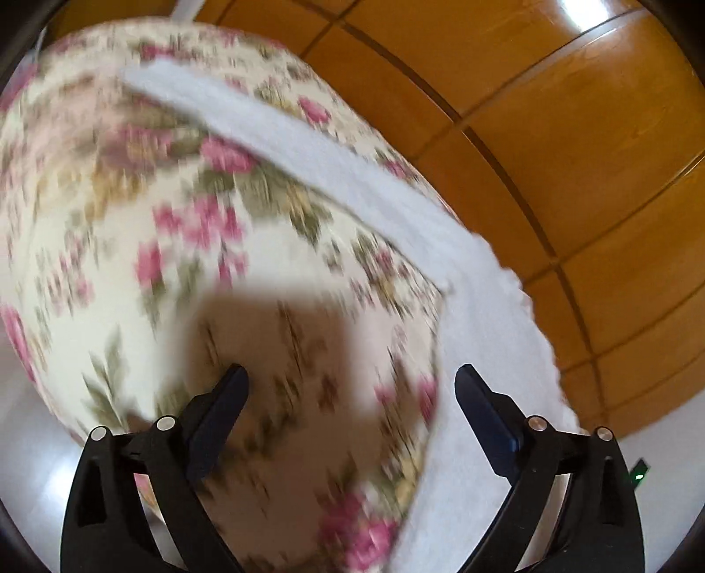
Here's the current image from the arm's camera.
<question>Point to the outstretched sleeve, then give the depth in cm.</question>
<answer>(309, 146), 25.0 cm</answer>
